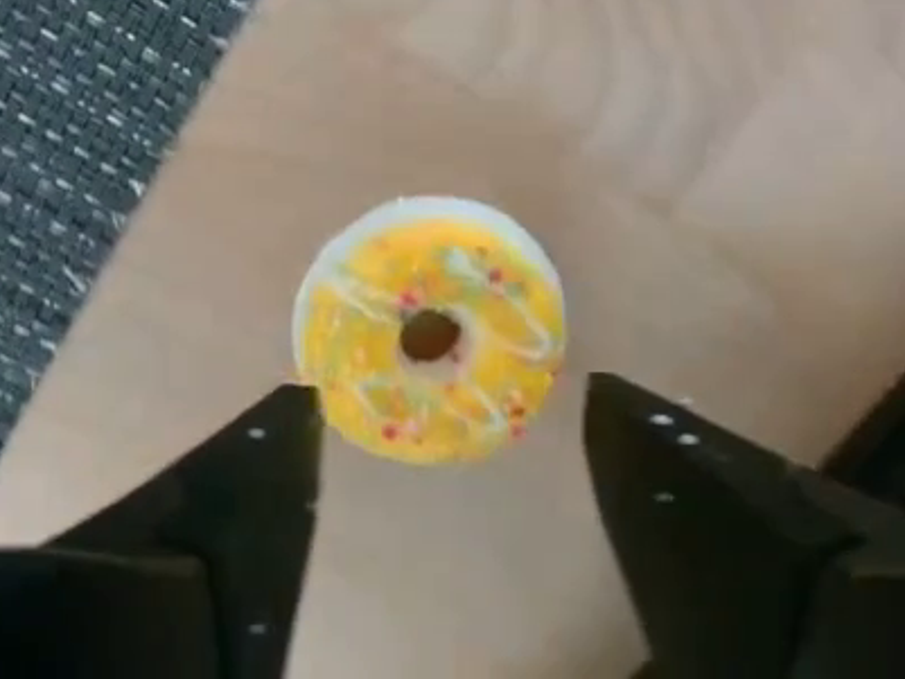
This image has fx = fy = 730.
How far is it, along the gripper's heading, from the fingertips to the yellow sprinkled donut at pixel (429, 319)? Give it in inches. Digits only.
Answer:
0.9
